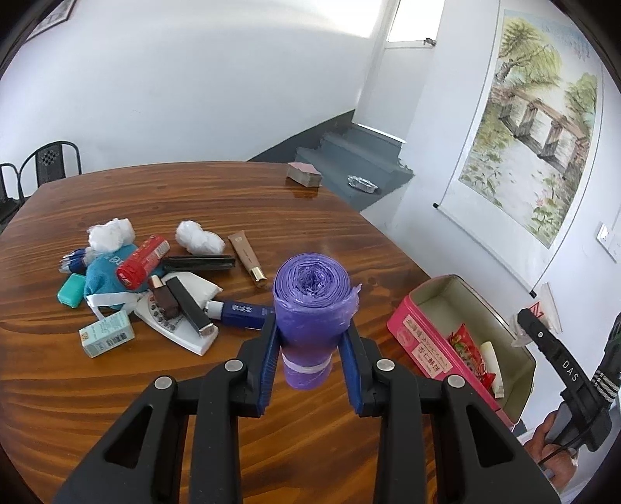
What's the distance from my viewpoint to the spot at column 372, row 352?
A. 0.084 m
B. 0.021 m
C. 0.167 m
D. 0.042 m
A
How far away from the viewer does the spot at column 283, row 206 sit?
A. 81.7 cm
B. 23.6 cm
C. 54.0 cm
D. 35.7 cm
C
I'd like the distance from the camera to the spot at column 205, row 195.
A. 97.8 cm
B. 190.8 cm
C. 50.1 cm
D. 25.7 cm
C
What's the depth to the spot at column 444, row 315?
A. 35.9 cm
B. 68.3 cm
A
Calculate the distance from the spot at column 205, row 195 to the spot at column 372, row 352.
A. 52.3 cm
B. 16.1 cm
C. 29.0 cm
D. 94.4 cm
A
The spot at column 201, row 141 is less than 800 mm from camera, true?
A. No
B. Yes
A
